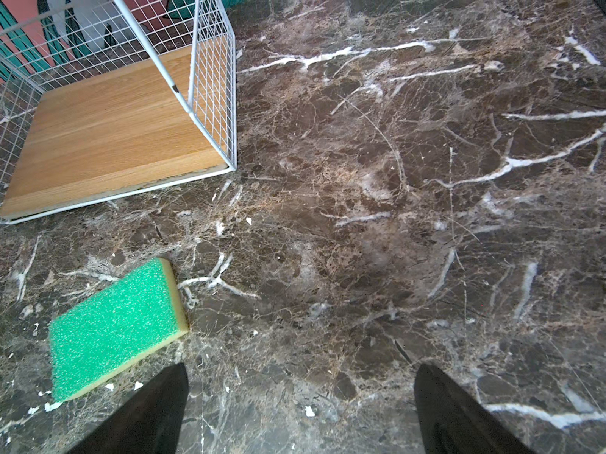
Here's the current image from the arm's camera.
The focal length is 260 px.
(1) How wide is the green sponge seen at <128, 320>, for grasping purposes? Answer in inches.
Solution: 2.9 inches
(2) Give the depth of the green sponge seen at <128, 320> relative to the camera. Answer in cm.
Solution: 22.1 centimeters
